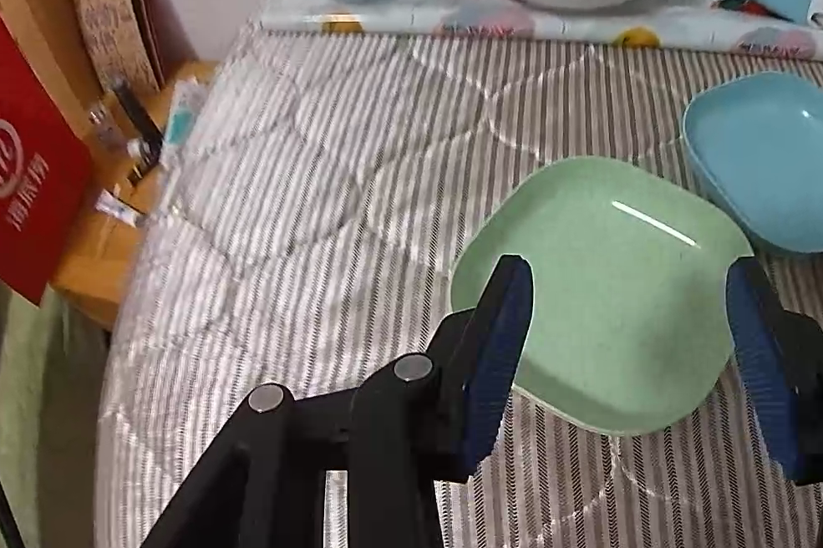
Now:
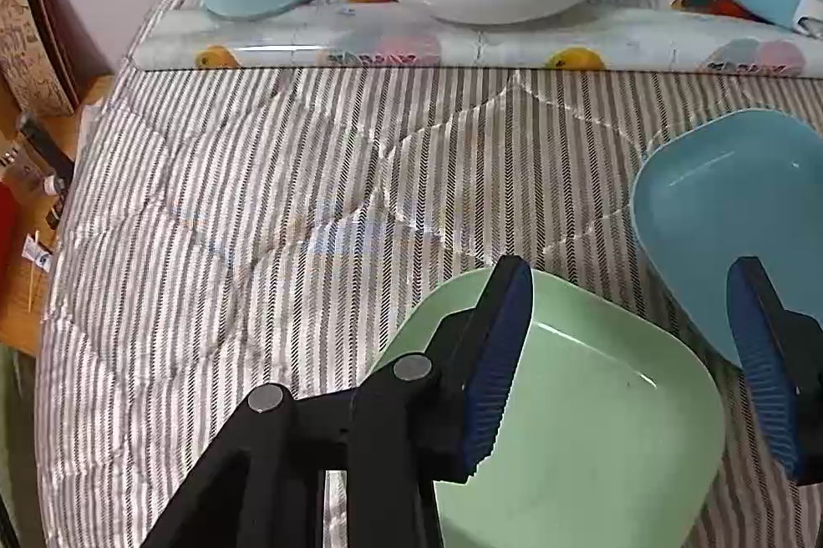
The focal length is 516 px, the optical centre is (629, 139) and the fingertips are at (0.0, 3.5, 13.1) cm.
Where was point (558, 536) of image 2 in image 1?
[613, 372]
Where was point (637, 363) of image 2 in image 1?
[689, 234]
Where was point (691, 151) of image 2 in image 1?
[726, 101]
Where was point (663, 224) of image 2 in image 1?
[707, 150]
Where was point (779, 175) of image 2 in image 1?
[794, 121]
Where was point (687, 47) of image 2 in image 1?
[723, 30]
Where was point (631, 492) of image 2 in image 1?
[677, 333]
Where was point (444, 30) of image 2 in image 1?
[534, 13]
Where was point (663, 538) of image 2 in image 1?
[703, 369]
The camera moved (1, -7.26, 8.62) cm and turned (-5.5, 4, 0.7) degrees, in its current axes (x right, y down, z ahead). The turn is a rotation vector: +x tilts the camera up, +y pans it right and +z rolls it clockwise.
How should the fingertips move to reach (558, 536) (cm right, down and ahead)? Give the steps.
Same point in image 1: (613, 372)
Lens distortion: too large to triangulate
Depth ≈ 17.1 cm
Right of the camera ≈ -3.0 cm
Down from the camera ≈ 17.1 cm
From the fingertips = (right, down, depth) - fingertips = (-3.0, 17.1, 17.1) - (0.0, 3.5, 13.1) = (-3.0, 13.6, 4.0) cm
Between the fingers? no
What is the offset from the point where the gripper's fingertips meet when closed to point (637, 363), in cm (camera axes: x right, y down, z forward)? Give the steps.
Same point in image 1: (689, 234)
Lens distortion: too large to triangulate
Depth ≈ 21.3 cm
Right of the camera ≈ 0.4 cm
Down from the camera ≈ 9.9 cm
From the fingertips = (right, down, depth) - fingertips = (0.4, 9.9, 21.3) - (0.0, 3.5, 13.1) = (0.4, 6.4, 8.2) cm
Between the fingers? no
